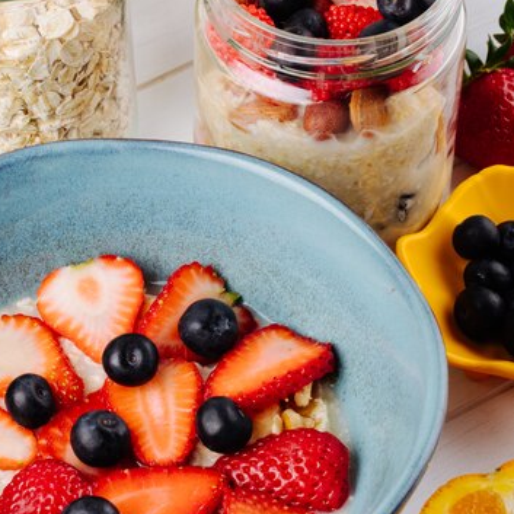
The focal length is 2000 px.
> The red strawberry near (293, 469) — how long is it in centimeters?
Around 3.3 centimetres.
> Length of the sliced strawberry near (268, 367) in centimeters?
Around 3.5 centimetres.
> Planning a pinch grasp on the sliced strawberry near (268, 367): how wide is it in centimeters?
Around 2.0 centimetres.
